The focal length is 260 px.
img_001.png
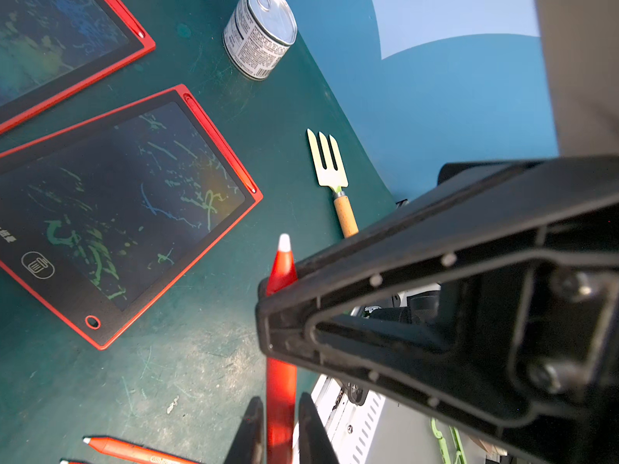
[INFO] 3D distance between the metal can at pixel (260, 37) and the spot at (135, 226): 9.5 inches
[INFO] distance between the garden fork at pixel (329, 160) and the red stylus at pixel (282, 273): 14.4 inches
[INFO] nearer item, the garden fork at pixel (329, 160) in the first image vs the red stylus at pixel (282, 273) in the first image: the red stylus
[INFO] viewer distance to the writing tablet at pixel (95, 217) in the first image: 7.6 inches
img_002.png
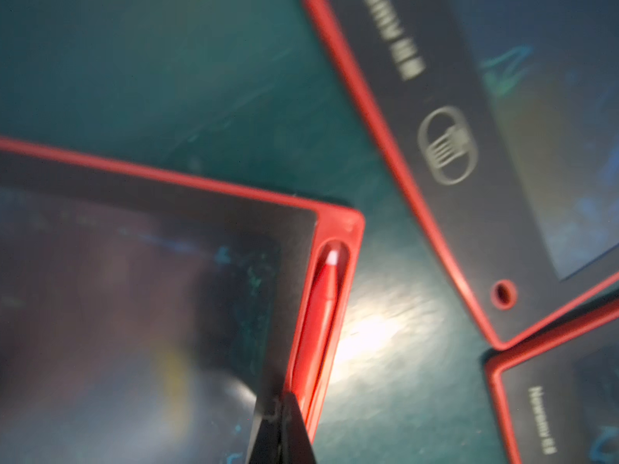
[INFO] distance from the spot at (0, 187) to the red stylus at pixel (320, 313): 3.9 inches
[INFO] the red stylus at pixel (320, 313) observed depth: 3.3 inches
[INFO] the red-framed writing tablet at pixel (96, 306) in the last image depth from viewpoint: 3.0 inches
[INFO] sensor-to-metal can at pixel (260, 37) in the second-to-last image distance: 12.0 inches
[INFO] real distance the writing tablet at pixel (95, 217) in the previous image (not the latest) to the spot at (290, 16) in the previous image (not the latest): 12.2 inches
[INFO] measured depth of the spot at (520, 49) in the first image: 15.8 inches
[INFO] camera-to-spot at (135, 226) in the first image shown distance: 8.3 inches
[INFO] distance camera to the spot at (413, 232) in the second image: 3.5 inches
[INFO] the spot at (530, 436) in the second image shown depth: 4.4 inches
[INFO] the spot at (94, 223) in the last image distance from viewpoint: 2.8 inches
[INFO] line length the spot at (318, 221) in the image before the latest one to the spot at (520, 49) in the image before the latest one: 13.5 inches
